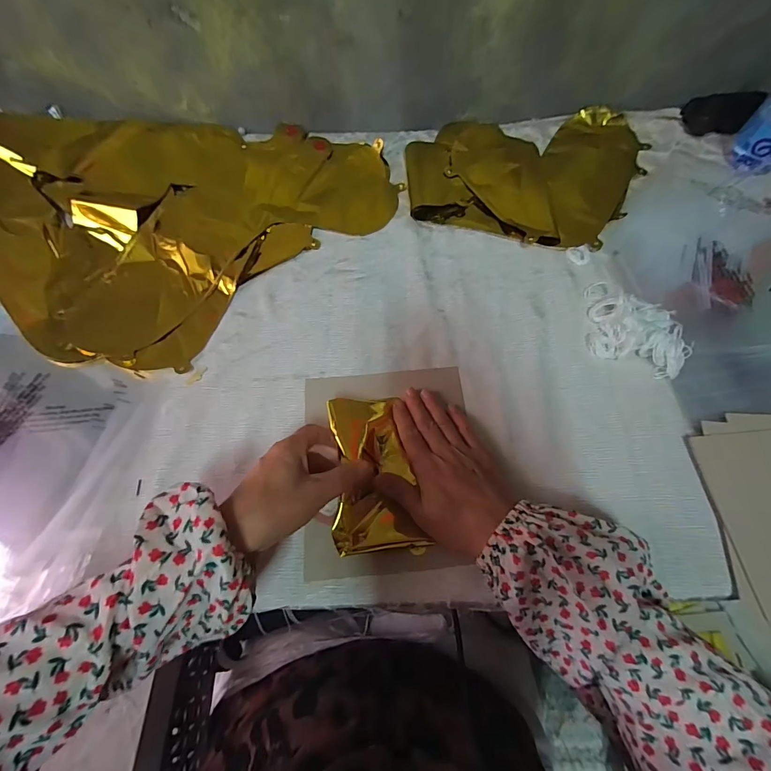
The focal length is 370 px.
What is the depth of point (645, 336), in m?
0.385
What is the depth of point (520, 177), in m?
0.486
